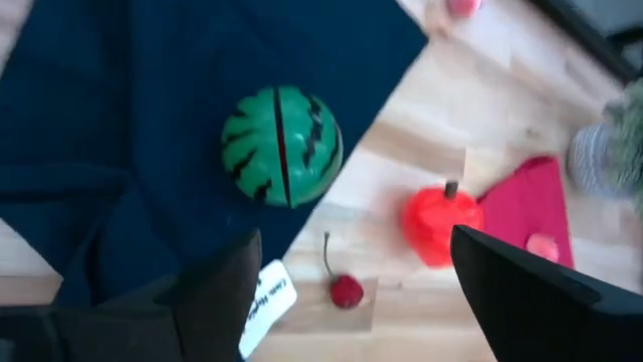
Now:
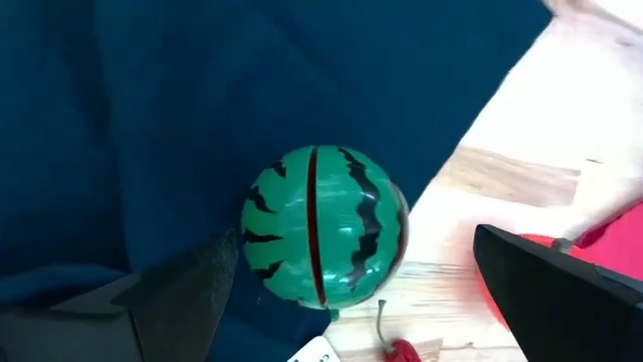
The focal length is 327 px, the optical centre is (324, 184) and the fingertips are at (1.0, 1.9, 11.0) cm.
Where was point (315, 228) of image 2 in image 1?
[281, 129]
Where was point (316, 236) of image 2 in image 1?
[282, 134]
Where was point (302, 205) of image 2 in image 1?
[272, 115]
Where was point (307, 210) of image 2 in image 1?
[276, 118]
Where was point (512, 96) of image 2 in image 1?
[411, 89]
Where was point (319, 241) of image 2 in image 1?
[284, 137]
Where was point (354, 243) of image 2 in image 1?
[304, 146]
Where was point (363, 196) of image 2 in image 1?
[313, 119]
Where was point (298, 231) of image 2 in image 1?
[269, 130]
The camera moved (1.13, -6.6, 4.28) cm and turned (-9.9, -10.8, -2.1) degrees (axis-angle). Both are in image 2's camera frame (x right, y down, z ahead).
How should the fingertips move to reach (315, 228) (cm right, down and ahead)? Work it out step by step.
Same point in image 1: (281, 129)
Lens distortion: small
With the camera's turn undone = (281, 129) rotated by (9.9, 10.8, 2.1) degrees = (346, 68)
Shift in y = 68 - 228 = -160 px
Pixels from centre = 68 - 184 = -116 px
Depth = (focal length × move down - pixels from centre × move ahead) / shift = (327 × (-6.6) - (-116) × 4.28) / (-160) = (-2158.2 - (-496.48)) / (-160) = -1661.72 / (-160) = 10.4 cm
Right of the camera = (x - centre x) × depth / focal length = (315 - 324) × 10.4 / 327 = -0.3 cm
Down from the camera = (y - centre y) × depth / focal length = (228 - 184) × 10.4 / 327 = 1.4 cm
From the fingertips = (right, down, depth) - fingertips = (-0.3, 1.4, 10.4) - (1.0, 1.9, 11.0) = (-1.3, -0.5, -0.6) cm
Between the fingers? yes
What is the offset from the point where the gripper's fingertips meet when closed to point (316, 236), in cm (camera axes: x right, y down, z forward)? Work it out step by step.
Same point in image 1: (282, 134)
Lens distortion: small
With the camera's turn undone = (282, 134) rotated by (9.9, 10.8, 2.1) degrees = (347, 74)
Shift in y = 74 - 236 = -162 px
Pixels from centre = 74 - 184 = -110 px
Depth = (focal length × move down - pixels from centre × move ahead) / shift = (327 × (-6.6) - (-110) × 4.28) / (-162) = (-2158.2 - (-470.8)) / (-162) = -1687.4 / (-162) = 10.4 cm
Right of the camera = (x - centre x) × depth / focal length = (316 - 324) × 10.4 / 327 = -0.3 cm
Down from the camera = (y - centre y) × depth / focal length = (236 - 184) × 10.4 / 327 = 1.7 cm
From the fingertips = (right, down, depth) - fingertips = (-0.3, 1.7, 10.4) - (1.0, 1.9, 11.0) = (-1.3, -0.2, -0.6) cm
Between the fingers? yes
